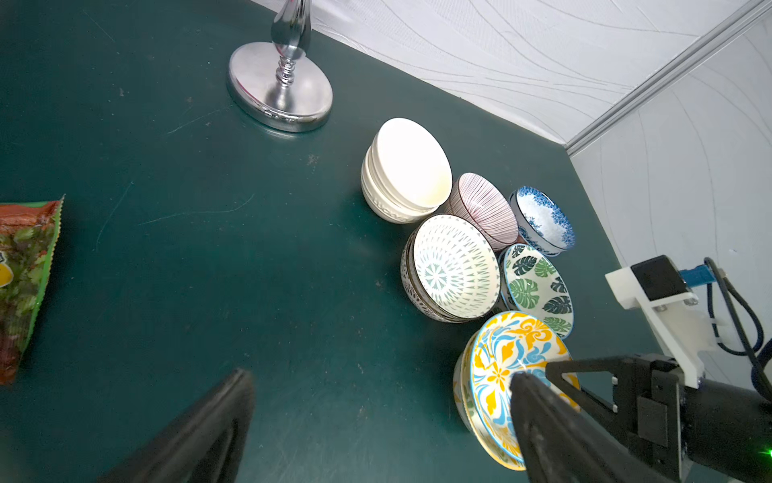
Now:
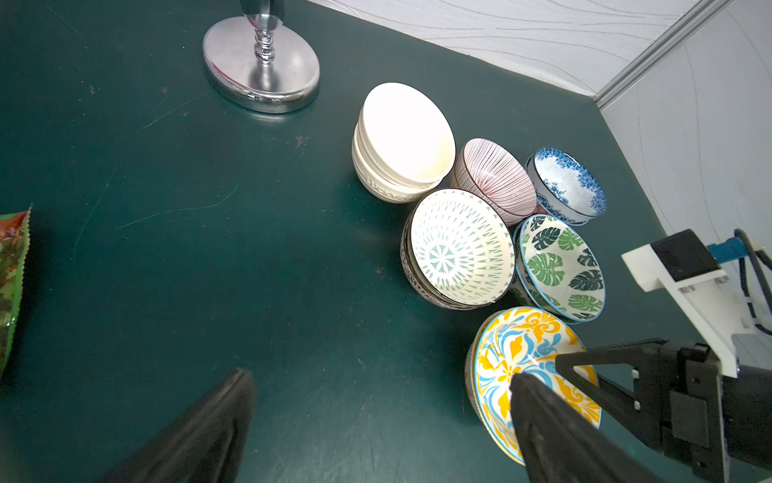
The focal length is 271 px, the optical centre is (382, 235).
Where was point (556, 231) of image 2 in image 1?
[533, 259]
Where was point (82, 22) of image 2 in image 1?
[114, 29]
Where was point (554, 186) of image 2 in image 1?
[531, 220]
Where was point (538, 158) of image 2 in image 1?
[519, 195]
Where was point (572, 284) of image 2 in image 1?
[545, 307]
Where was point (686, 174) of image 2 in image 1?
[639, 219]
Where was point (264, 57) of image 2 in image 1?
[284, 81]
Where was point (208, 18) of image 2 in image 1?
[234, 39]
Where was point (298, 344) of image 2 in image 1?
[303, 347]
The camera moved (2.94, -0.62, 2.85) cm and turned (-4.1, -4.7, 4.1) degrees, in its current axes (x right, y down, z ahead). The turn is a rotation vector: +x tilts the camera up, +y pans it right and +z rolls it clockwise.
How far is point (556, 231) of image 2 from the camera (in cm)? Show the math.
In image 1: (533, 259)
Lens distortion: small
With the camera's turn undone = (533, 259) rotated by (4.1, 4.7, -4.1) degrees = (564, 228)
Parallax in x = 564 − 556 = 8 px, too small to triangulate
Estimated depth ≈ 34.2 cm
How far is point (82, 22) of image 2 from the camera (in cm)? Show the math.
In image 1: (114, 29)
Lens distortion: small, but non-square pixels can throw off triangulation
Estimated depth ≈ 31.1 cm
